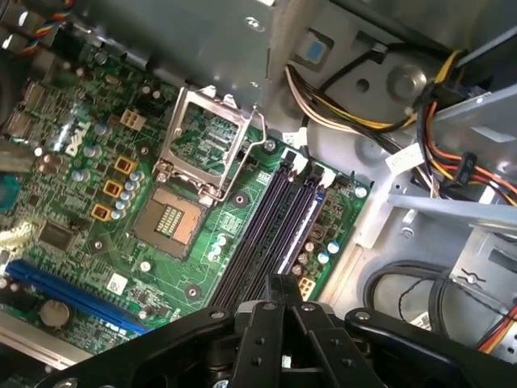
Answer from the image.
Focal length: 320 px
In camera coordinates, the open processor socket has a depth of 22.5 cm.
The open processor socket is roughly 4.0 cm across.
